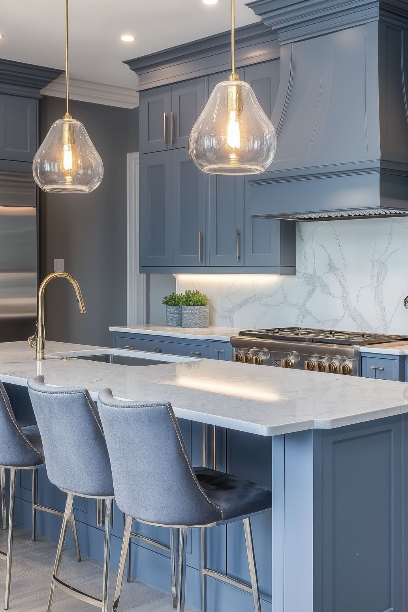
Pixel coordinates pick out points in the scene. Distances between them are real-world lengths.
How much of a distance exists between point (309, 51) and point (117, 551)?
9.38 feet

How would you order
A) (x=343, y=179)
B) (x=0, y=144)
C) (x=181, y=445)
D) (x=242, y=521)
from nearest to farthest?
1. (x=181, y=445)
2. (x=242, y=521)
3. (x=343, y=179)
4. (x=0, y=144)

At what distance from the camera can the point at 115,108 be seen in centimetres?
620

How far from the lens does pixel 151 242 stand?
5.48 m

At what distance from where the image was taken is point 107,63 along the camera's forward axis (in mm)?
5332

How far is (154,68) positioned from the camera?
17.3ft

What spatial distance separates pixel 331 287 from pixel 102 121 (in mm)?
2667

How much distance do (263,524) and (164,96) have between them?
3654mm

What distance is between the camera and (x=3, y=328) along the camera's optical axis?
5.32 metres

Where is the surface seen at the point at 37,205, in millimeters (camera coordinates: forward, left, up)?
(5627, 1292, 780)

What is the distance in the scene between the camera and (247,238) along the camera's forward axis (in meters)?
4.79

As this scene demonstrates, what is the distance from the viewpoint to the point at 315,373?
9.63 feet

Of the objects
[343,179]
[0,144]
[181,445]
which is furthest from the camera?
[0,144]

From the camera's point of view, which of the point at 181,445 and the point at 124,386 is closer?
the point at 181,445

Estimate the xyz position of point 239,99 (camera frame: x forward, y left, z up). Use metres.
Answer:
(2.39, -0.12, 0.68)

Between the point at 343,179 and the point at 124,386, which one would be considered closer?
the point at 124,386

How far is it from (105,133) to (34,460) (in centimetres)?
397

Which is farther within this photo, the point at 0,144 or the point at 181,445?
the point at 0,144

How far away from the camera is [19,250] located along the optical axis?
538 centimetres

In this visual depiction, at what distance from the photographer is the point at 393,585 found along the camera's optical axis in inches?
89.3

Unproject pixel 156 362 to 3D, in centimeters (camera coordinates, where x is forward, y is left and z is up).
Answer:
(390, 25, -31)

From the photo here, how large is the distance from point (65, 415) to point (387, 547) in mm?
1081

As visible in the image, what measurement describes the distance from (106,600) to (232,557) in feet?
1.49
